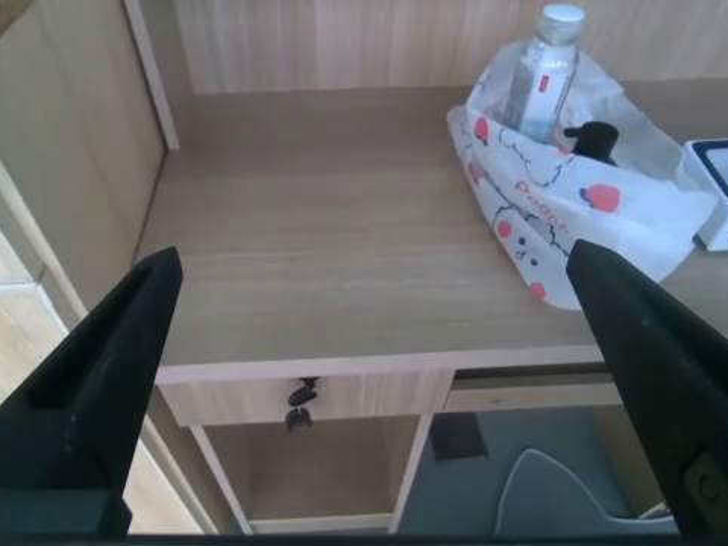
Looking at the point at <457, 287> and the point at <675, 190>, the one further back is the point at <457, 287>.
In the comparison between the point at <228, 420> and the point at <537, 155>, the closer to the camera is the point at <537, 155>.
The vector from the point at <457, 287> to the bag at pixel <554, 213> has a length of 10 centimetres.
The point at <203, 373> lies at a distance from the point at <602, 470> of about 91 centimetres.
The estimated depth of the bag at pixel <554, 213> from the camera is 43 centimetres.
Relative to the camera, the point at <164, 78> sits at a depth of 53 centimetres.
